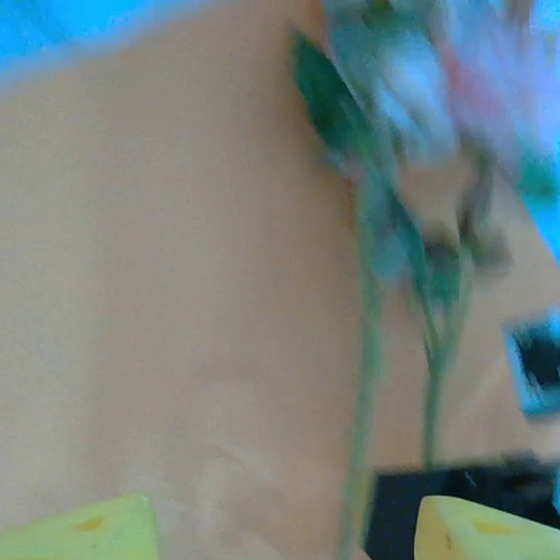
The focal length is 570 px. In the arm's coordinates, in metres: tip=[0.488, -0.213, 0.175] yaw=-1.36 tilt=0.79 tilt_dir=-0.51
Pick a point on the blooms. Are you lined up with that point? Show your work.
Blooms: pixel (460, 88)
Going straight down, the gripper lands at: (69, 435)
Error right in the picture ≈ 0.176 m
Error up in the picture ≈ 0.171 m
Picture right, in the arm's axes = (cos(yaw), sin(yaw)) = (cos(-1.36), sin(-1.36)) = (0.209, -0.978)
Picture up, in the arm's axes = (-sin(yaw), cos(yaw)) = (0.978, 0.209)
Move = error right · picture right + error up · picture up = 0.176 · (0.209, -0.978) + 0.171 · (0.978, 0.209) = (0.204, -0.136) m
Goal = tip + move = (0.488, -0.213) + (0.204, -0.136) = (0.692, -0.349) m
Distance to move = √(0.204² + (-0.136)²) = 0.245 m
Lined up (within 0.02 m)? 0.245 ≥ 0.02, so no
